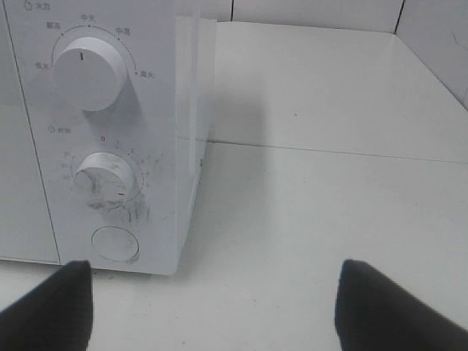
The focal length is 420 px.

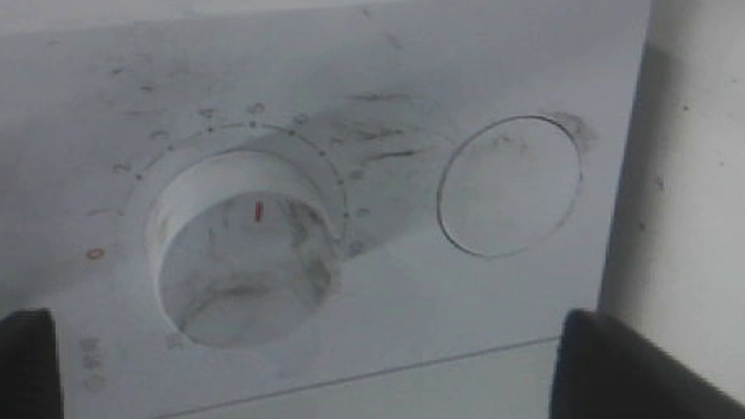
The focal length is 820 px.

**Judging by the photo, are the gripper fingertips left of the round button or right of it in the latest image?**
Left.

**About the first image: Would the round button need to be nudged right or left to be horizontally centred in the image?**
Right.

